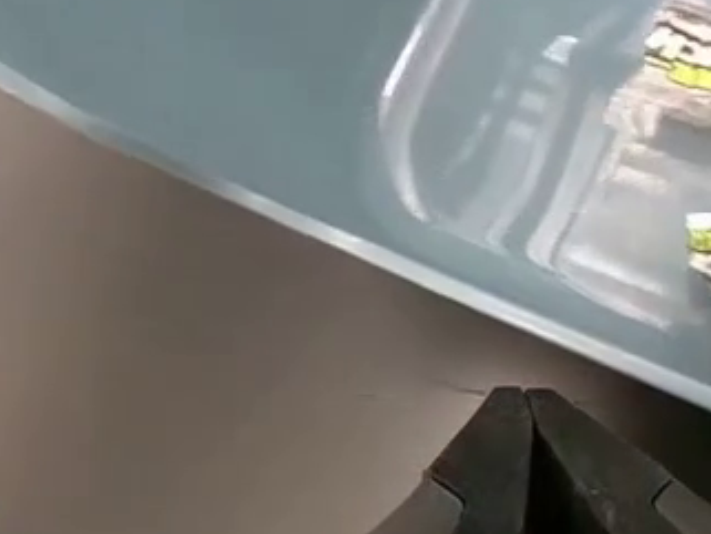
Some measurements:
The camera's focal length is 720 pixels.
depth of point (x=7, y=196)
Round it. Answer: 24 cm from the camera.
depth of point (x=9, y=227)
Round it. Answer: 24 cm from the camera.
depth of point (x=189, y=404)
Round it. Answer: 20 cm from the camera.
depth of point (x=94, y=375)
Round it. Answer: 21 cm from the camera.
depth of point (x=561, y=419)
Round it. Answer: 9 cm from the camera.
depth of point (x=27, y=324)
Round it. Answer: 23 cm from the camera.
